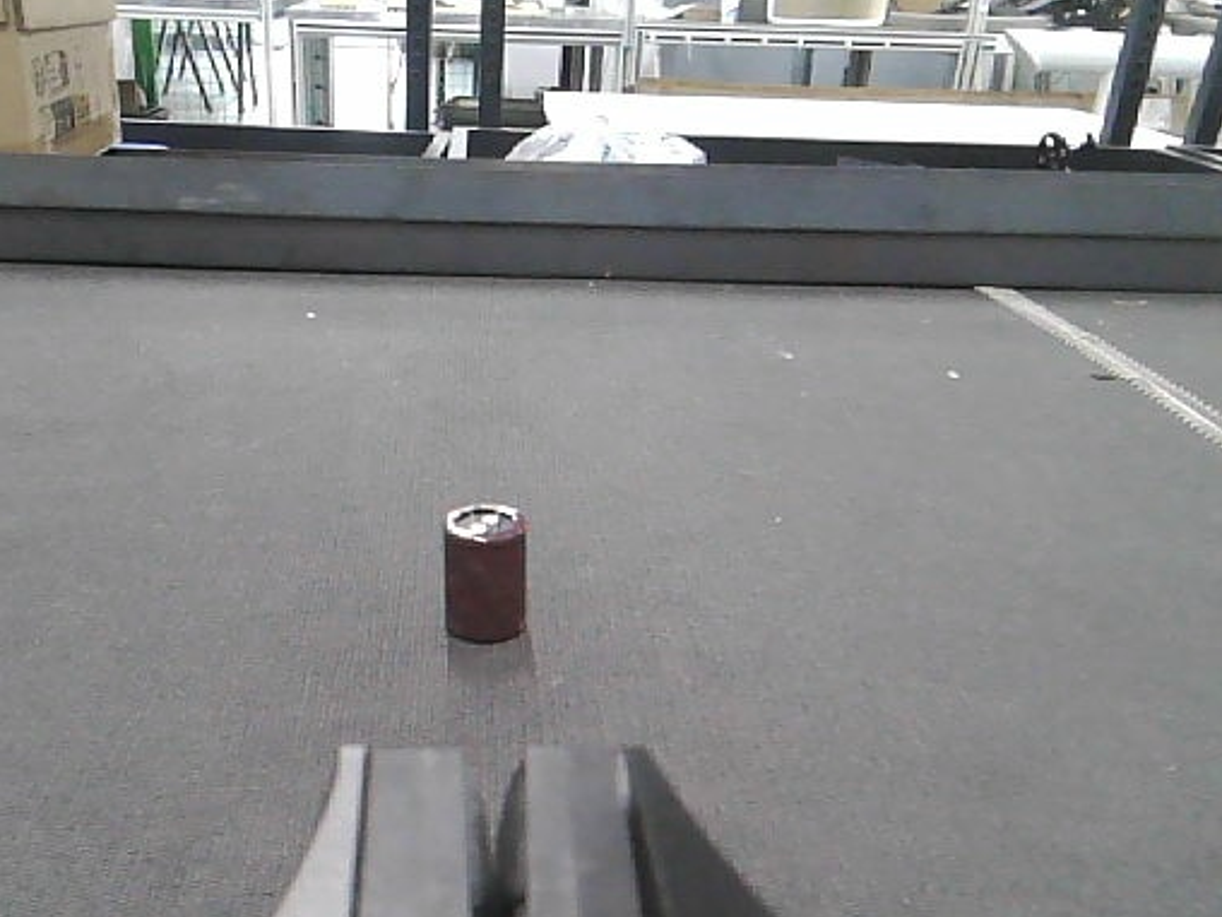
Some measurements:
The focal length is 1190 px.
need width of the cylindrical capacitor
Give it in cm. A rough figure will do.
Around 3 centimetres across.

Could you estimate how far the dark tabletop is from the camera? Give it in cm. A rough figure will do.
Maybe 47 centimetres.

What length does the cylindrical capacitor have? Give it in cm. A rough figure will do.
5 centimetres.

